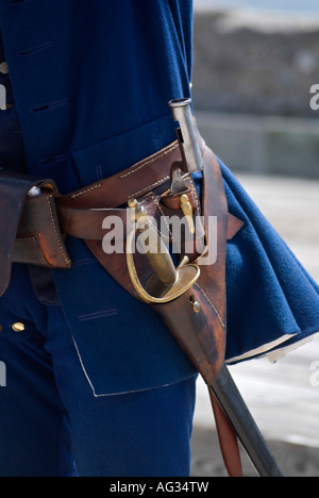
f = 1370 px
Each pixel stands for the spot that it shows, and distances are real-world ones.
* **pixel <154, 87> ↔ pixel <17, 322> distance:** 0.4 meters.
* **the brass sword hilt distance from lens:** 1.7 meters.
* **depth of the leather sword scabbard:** 1.8 meters.
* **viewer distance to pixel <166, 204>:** 1.8 meters.
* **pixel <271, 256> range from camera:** 1.9 meters.
